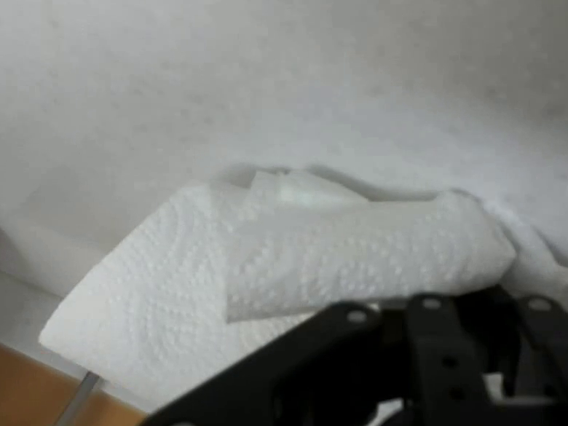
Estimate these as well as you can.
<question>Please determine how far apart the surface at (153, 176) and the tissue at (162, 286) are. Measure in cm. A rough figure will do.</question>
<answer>6 cm</answer>
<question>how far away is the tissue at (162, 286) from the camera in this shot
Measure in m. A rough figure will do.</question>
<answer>0.17 m</answer>
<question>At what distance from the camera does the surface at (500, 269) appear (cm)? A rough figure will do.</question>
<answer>14 cm</answer>
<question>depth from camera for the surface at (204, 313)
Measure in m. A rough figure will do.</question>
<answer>0.17 m</answer>
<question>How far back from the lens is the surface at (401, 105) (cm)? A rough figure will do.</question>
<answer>13 cm</answer>
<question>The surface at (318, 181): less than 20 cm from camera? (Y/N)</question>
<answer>Y</answer>
